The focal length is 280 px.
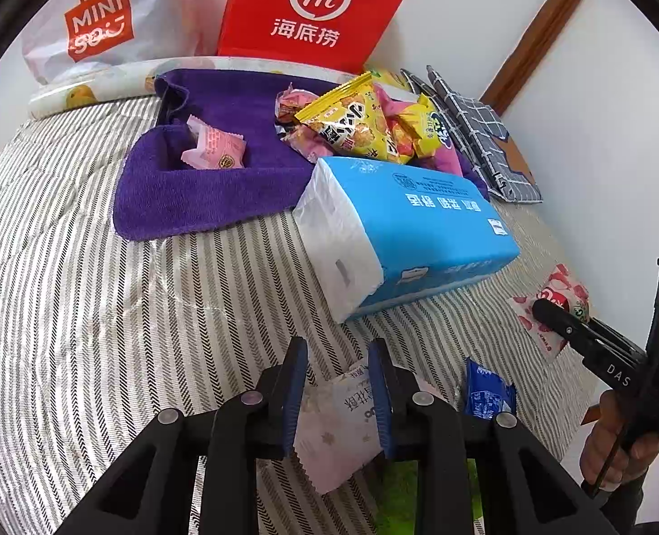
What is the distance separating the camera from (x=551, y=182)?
1.665ft

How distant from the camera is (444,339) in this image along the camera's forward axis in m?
0.18

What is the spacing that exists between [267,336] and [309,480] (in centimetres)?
7.9

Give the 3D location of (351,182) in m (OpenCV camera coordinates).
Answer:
(0.012, -0.046, 0.145)

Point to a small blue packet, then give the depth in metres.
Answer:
[487,393], 0.146 metres

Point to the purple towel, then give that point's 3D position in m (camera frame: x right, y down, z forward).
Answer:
(207, 194), at (-0.071, -0.042, 0.146)

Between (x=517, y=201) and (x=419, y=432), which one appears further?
(x=517, y=201)

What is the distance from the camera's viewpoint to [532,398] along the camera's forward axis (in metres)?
0.18

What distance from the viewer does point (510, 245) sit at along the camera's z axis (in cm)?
18.4

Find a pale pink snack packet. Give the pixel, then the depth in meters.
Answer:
(339, 423), 0.121 meters

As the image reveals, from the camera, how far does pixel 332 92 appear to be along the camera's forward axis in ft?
0.62

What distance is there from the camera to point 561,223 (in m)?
0.50

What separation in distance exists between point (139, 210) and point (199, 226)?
1.60 inches

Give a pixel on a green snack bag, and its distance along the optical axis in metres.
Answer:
(401, 500), 0.107 metres

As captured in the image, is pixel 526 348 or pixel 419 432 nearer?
pixel 419 432

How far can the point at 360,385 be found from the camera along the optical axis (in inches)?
5.42

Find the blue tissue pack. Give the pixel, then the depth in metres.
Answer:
[424,224], 0.145 metres

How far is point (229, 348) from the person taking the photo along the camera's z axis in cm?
13.1

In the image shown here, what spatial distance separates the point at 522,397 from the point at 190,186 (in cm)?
29.0

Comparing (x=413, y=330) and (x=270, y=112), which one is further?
(x=270, y=112)

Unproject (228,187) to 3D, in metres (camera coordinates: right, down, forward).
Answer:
(-0.059, -0.047, 0.150)

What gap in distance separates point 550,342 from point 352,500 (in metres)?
0.19

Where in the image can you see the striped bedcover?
[108, 329]
